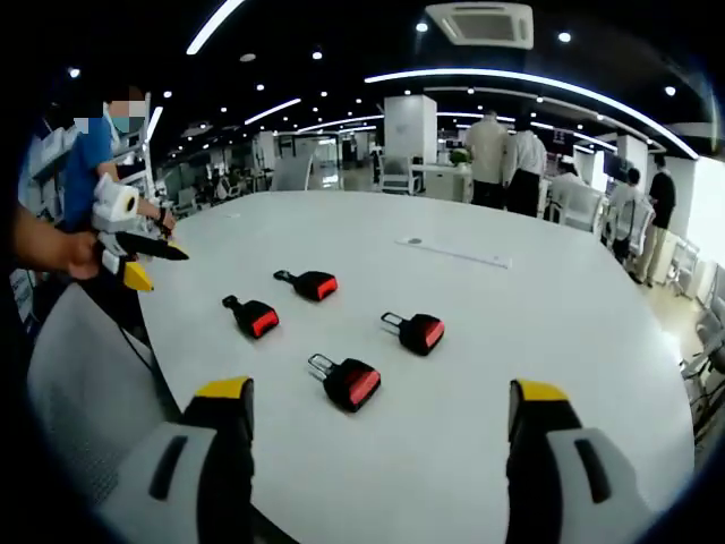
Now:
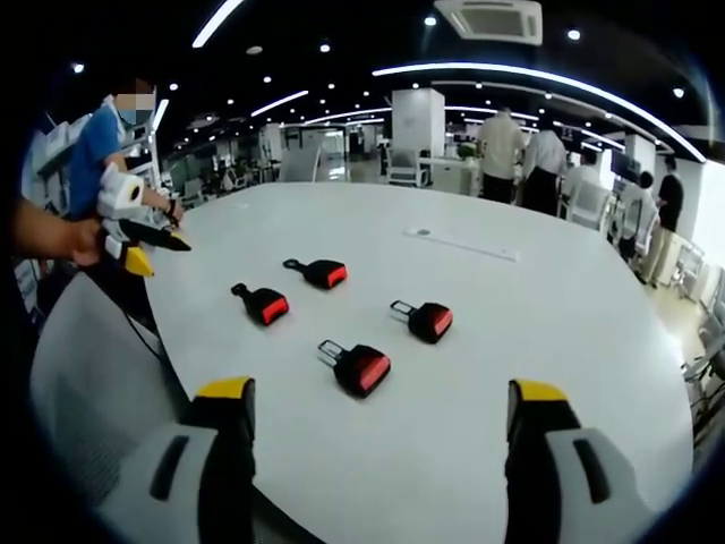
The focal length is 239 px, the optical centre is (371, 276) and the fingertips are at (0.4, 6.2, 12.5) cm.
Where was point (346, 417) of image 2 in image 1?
[336, 431]
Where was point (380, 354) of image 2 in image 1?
[369, 368]
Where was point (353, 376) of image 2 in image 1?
[343, 390]
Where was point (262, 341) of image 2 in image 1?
[252, 355]
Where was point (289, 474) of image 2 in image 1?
[282, 488]
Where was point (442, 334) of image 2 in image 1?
[433, 346]
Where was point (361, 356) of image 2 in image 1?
[351, 370]
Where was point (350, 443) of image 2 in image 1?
[342, 458]
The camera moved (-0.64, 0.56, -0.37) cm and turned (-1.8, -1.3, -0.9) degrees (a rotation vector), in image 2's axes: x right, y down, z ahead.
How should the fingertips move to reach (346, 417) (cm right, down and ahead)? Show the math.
Same point in image 1: (336, 431)
Lens distortion: too large to triangulate
Depth by eye ≈ 20.5 cm
Right of the camera ≈ -2.5 cm
Down from the camera ≈ 13.8 cm
Offset = (right, down, depth) − fingertips = (-2.5, 13.8, 20.5) − (0.4, 6.2, 12.5) = (-2.9, 7.6, 8.0) cm
Between the fingers? no
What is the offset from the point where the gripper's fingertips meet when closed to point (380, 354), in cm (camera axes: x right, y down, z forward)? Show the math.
Same point in image 1: (369, 368)
Lens distortion: small
With the camera's turn undone = (369, 368) rotated by (1.8, 1.3, 0.9) degrees = (373, 359)
Disparity in x = 373 − 380 = -7 px, too small to triangulate
Depth by eye ≈ 24.5 cm
Right of the camera ≈ 0.9 cm
Down from the camera ≈ 8.2 cm
Offset = (right, down, depth) − fingertips = (0.9, 8.2, 24.5) − (0.4, 6.2, 12.5) = (0.5, 2.0, 12.0) cm
Between the fingers? no
